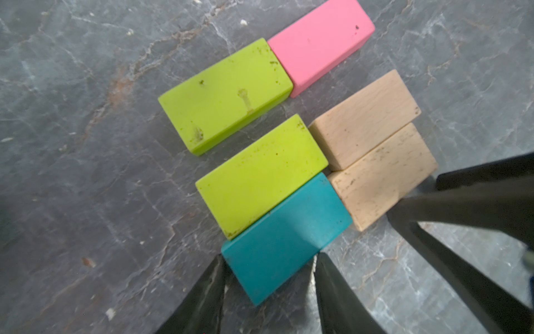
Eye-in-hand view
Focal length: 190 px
1. side-to-side offset of the pink block @ (320, 43) from fingertips
I need it in centimetres. Roughly is fine. Use a full sentence.
Measured left/right from the fingertips, the pink block @ (320, 43) sits 3cm to the right.
2. How far does the teal block @ (286, 240) sit from the gripper fingertips, in centimetres? Roughly is fine. Use a full sentence.
Distance from the claw tips to the teal block @ (286, 240) is estimated at 2cm.
3. wrist camera vertical offset from the gripper axis to the pink block @ (320, 43)
I need it in centimetres. Roughly is fine. Use a full sentence.
In the gripper frame, the vertical correction needed to align with the pink block @ (320, 43) is 10cm up.
4. Camera distance of the pink block @ (320, 43), in centimetres? Roughly is fine. Use a full sentence.
Looking through the camera, the pink block @ (320, 43) is about 10cm away.
